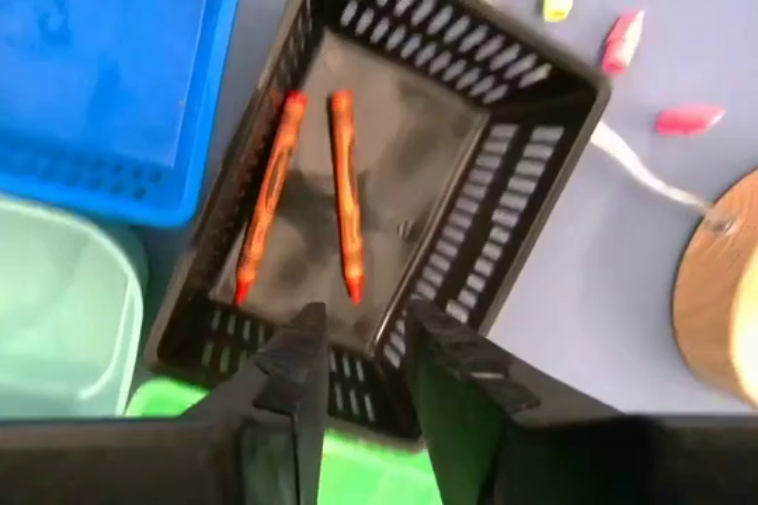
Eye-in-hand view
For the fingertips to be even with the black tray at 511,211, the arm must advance 7 centimetres.
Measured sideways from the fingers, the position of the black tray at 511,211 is 6 centimetres right.
